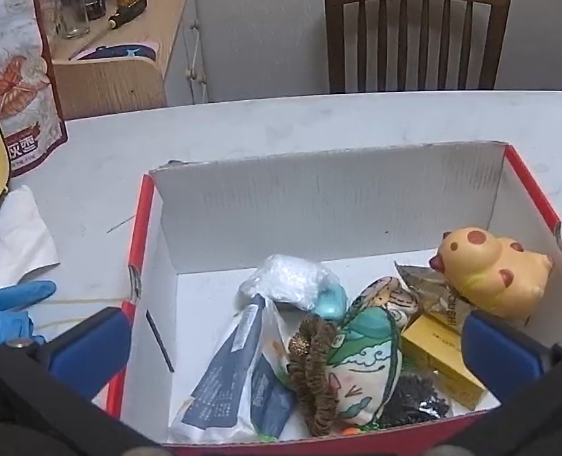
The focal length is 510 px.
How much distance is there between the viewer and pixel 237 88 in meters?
1.25

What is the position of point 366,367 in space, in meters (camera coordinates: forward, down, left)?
(0.280, 0.080, -0.048)

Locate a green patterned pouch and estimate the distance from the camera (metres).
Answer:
(369, 356), 0.280 metres

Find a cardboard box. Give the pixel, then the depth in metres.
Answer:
[330, 186], 0.369 metres

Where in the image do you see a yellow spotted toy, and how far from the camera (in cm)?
[495,275], 27.8 cm

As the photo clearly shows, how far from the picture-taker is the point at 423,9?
41.96 inches

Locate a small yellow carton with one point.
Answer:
[447,354]

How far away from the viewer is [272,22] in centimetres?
113.9

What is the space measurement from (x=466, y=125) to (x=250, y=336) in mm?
389

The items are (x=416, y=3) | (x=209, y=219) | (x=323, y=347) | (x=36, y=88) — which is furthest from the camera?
(x=416, y=3)

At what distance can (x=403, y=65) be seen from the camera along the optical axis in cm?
115.0

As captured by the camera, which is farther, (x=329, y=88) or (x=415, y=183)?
(x=329, y=88)

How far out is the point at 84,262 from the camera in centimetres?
42.7

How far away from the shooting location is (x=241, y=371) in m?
0.28

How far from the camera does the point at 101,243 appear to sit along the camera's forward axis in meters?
0.45

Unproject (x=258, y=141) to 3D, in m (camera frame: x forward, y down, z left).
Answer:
(0.550, -0.094, 0.025)

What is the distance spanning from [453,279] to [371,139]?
27.8 cm

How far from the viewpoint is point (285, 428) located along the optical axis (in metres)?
0.30

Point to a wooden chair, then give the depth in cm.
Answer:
(416, 28), 109.8 cm

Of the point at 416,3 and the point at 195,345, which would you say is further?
the point at 416,3

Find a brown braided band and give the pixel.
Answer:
(313, 372)

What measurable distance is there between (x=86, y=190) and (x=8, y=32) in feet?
0.62

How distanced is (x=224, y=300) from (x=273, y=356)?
91mm
